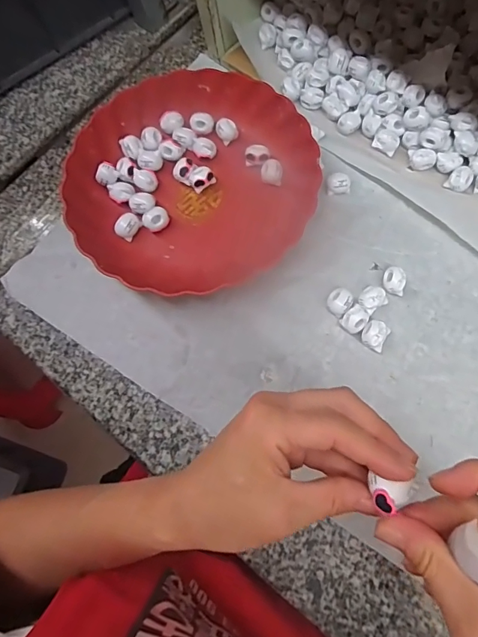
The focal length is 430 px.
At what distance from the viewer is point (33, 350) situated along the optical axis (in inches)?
17.07

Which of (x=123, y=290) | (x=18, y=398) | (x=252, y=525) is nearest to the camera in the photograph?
(x=252, y=525)

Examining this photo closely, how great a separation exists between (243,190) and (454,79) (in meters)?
0.24

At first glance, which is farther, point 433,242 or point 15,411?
point 15,411

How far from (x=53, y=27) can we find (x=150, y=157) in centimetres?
20.8

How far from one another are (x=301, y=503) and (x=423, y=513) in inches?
2.56

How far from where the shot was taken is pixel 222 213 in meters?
0.44

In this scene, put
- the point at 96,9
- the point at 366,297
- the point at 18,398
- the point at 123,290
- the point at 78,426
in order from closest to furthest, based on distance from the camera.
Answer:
the point at 366,297, the point at 123,290, the point at 96,9, the point at 18,398, the point at 78,426

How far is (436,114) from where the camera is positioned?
1.272 ft

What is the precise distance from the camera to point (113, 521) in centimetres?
26.7

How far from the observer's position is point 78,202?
0.42 metres

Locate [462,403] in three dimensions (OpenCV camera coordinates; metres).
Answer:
(0.196, 0.073, 0.371)

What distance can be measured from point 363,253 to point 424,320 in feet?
0.28

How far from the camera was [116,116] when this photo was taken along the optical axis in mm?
445

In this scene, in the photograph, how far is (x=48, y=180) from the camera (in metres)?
0.48

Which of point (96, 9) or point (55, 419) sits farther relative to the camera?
point (55, 419)

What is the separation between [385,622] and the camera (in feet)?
1.14

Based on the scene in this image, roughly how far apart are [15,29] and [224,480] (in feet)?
1.70

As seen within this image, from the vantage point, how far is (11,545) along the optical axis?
0.30 meters

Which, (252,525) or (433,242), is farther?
(433,242)

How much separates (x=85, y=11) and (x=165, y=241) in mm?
313

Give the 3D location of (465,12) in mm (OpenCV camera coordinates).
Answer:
(248, -335, 412)

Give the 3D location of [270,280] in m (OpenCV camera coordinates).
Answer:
(0.031, -0.038, 0.414)
